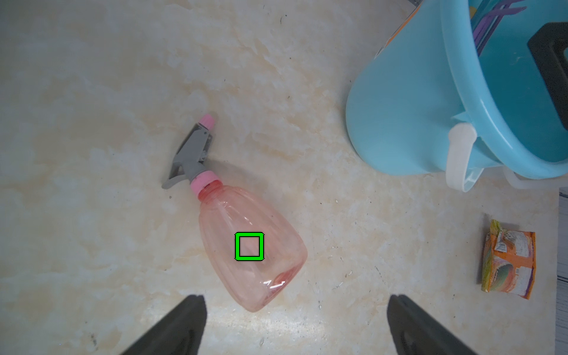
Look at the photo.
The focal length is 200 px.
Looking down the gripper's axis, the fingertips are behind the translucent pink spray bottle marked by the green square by 74 mm.
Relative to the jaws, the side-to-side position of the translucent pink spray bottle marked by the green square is 37 mm left.
